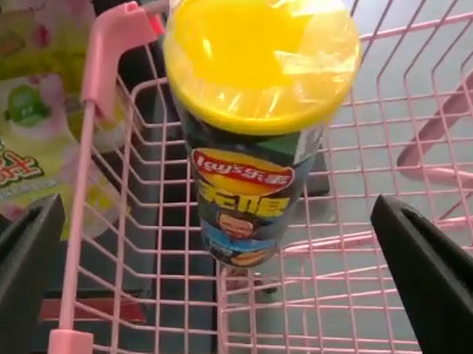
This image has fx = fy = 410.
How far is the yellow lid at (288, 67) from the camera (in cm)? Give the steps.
Real size ~ 6.5 cm
Opposite edges: (166, 67), (356, 67)
Apparent size = 356 - 166 = 190 px
Distance from the camera = focal length * real size / apparent size = 410 * 6.5 / 190 = 14.0 cm
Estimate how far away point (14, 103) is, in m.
0.333
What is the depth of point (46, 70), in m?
0.394
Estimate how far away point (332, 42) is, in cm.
13.9
